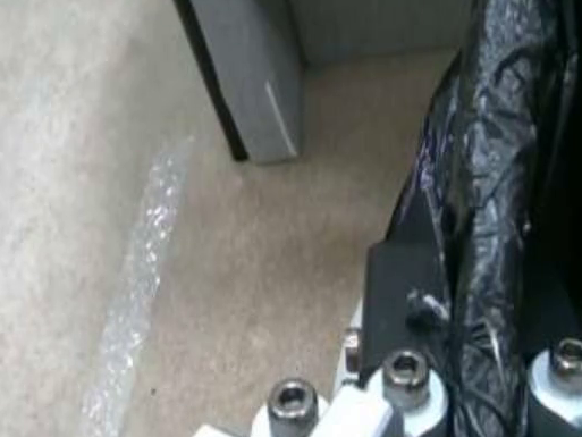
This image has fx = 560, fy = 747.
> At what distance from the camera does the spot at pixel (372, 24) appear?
25.0 in
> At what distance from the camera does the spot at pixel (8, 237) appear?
25.6 in
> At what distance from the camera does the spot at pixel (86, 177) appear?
26.4 in
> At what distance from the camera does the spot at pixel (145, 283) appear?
22.5 in
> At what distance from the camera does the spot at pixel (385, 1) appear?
24.3 in
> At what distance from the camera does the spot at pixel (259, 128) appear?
22.2 in
